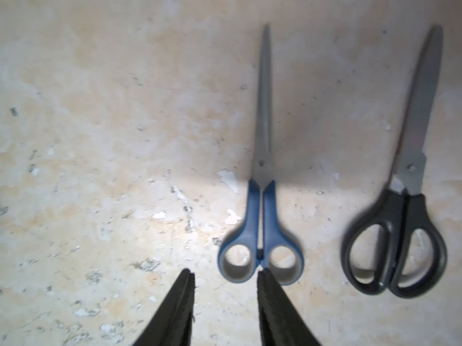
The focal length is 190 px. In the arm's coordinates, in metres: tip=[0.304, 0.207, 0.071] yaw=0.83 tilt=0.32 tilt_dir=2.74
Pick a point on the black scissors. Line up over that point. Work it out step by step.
Black scissors: at (398, 212)
Where the gripper would land: (223, 225)
Error right in the image ≈ 0.121 m
Error up in the image ≈ 0.017 m
Image right, in the arm's axes = (cos(yaw), sin(yaw)) = (cos(0.83), sin(0.83)) = (0.675, 0.738)
Image up, in the arm's axes = (-sin(yaw), cos(yaw)) = (-0.738, 0.675)
Move = error right * image right + error up * image up = 0.121 * (0.675, 0.738) + 0.017 * (-0.738, 0.675) = (0.069, 0.101) m
Goal = tip + move = (0.304, 0.207) + (0.069, 0.101) = (0.373, 0.308) m
Distance to move = sqrt(0.069^2 + 0.101^2) = 0.122 m
Already lined up (within 0.02 m)? 0.122 >= 0.02, so no
